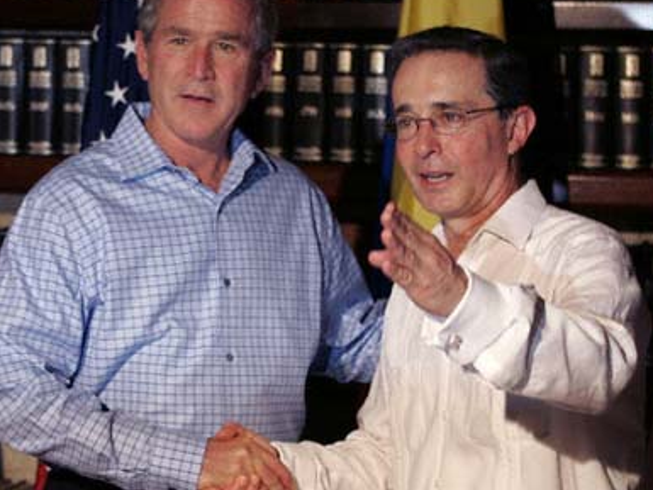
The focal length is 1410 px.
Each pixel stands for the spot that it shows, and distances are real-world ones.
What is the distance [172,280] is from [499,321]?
0.98 meters

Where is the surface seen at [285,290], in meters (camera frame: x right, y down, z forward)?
(-0.07, 0.08, 2.58)

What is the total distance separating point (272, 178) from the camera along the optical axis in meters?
2.69

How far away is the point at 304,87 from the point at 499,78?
5.18 ft

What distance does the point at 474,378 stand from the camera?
1954 mm

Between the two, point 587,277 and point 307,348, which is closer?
point 587,277

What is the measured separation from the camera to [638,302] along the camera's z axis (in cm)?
187

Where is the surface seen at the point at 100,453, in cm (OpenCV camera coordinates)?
(-37, 34, 228)

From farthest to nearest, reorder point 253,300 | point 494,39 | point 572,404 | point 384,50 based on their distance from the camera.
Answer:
point 384,50 → point 253,300 → point 494,39 → point 572,404

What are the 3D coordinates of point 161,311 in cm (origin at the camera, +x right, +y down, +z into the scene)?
(-29, 12, 244)

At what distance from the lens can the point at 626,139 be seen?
3515 mm

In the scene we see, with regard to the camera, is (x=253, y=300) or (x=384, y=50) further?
(x=384, y=50)

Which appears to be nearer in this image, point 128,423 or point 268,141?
point 128,423

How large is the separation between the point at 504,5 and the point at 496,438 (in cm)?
180

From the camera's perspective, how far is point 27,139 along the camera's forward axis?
3695 millimetres

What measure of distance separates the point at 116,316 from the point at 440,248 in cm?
93

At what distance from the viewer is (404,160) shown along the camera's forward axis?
207 cm

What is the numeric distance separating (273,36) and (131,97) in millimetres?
806

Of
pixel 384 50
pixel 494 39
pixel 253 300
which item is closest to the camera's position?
pixel 494 39

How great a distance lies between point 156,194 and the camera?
8.28 ft

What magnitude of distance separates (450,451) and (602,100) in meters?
1.75

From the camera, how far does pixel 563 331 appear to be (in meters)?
1.64

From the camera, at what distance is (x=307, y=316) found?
2.60 m
